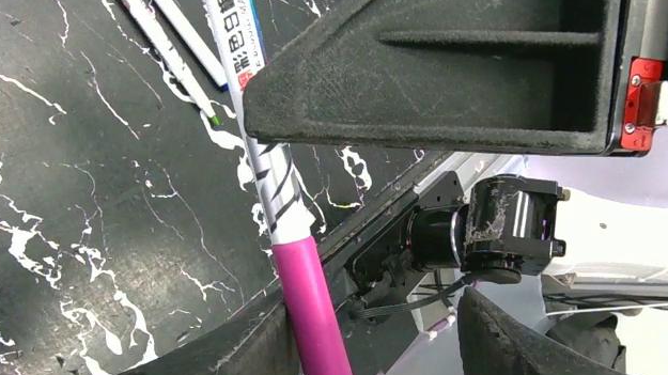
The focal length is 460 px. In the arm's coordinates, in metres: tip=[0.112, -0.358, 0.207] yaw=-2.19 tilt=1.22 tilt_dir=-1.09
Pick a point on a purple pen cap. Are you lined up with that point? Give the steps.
Purple pen cap: at (310, 315)
Going straight down, the gripper lands at: (132, 297)
Offset right in the picture ≈ -0.034 m (measured in the arm's xy plane; from this camera angle, the point appears right of the landing spot)
Offset up in the picture ≈ -0.004 m
Picture right, in the arm's axes = (cos(yaw), sin(yaw)) = (cos(-2.19), sin(-2.19)) = (-0.580, -0.814)
Picture up, in the arm's axes = (-sin(yaw), cos(yaw)) = (0.814, -0.580)
Move = offset right × picture right + offset up × picture up = -0.034 × (-0.580, -0.814) + (-0.004) × (0.814, -0.580) = (0.016, 0.030) m
Goal = tip + move = (0.112, -0.358) + (0.016, 0.030) = (0.128, -0.328) m
Length of the move = √(0.016² + 0.030²) = 0.034 m
Lined up (within 0.02 m)? 0.034 ≥ 0.02, so no
